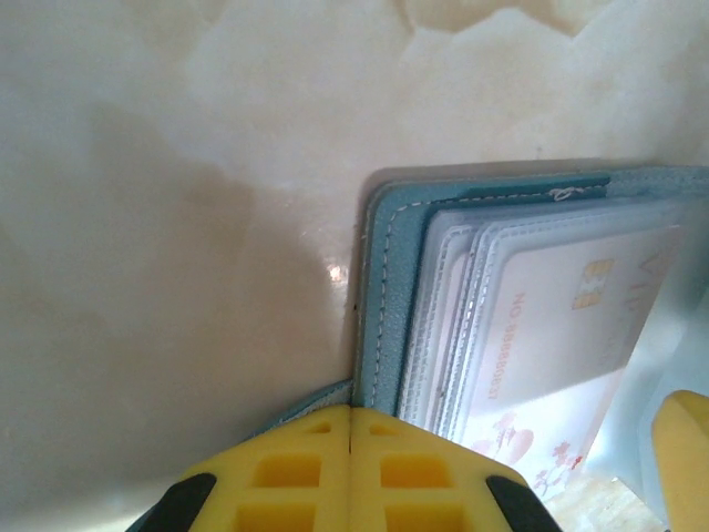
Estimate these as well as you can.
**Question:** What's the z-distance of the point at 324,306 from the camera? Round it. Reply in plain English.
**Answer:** Around 3in.

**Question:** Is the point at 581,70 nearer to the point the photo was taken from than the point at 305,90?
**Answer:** No

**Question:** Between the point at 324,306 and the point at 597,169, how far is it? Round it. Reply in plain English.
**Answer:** Around 3in, point to point.

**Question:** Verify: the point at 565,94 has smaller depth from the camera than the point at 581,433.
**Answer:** Yes

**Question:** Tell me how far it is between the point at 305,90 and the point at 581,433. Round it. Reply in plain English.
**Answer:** 5in

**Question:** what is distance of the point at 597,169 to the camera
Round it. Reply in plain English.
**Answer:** I'd estimate 4in.

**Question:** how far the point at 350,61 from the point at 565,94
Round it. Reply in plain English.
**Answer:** That's roughly 2in.

